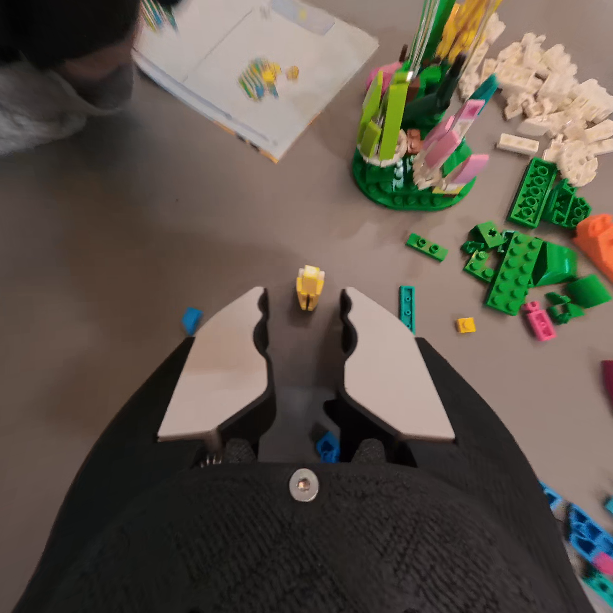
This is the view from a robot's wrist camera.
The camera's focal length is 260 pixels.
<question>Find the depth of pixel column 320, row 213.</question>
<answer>16.8 cm</answer>
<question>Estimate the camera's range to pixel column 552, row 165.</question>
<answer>16.4 cm</answer>
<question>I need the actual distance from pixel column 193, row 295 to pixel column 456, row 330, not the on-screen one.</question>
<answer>15.8 cm</answer>
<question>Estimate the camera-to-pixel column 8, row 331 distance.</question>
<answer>15.6 cm</answer>
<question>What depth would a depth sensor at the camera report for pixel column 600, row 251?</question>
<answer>14.8 cm</answer>
